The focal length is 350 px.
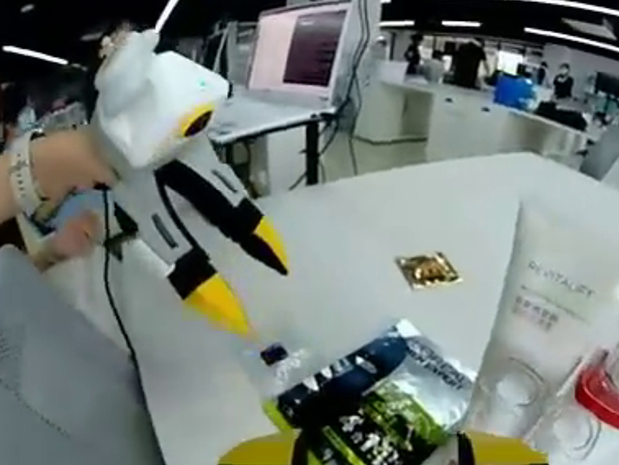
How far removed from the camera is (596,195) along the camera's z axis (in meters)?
0.669

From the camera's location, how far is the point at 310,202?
1.963 ft

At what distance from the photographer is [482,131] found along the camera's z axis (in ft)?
7.872

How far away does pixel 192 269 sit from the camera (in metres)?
0.213

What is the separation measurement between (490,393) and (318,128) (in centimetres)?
81.4

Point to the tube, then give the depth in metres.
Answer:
(557, 305), 0.116 metres

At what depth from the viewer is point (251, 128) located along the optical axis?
1.920 ft

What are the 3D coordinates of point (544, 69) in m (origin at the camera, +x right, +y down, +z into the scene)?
(3.288, -2.646, 3.924)

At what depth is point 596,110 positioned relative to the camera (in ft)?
11.168

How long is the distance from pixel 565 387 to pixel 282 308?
0.283 meters

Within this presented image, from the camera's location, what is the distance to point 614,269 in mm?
94

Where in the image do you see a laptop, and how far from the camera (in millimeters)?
[302, 54], 700 millimeters

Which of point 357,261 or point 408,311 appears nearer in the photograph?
point 408,311

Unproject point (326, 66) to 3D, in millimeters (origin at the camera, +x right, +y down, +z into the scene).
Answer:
(19, -340, 652)

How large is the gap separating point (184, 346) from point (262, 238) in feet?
0.479

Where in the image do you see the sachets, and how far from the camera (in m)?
(382, 428), 0.220 m

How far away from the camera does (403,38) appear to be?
461.2cm

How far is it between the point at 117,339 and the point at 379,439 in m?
0.289

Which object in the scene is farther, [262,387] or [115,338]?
[115,338]

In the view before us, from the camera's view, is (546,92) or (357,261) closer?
(357,261)
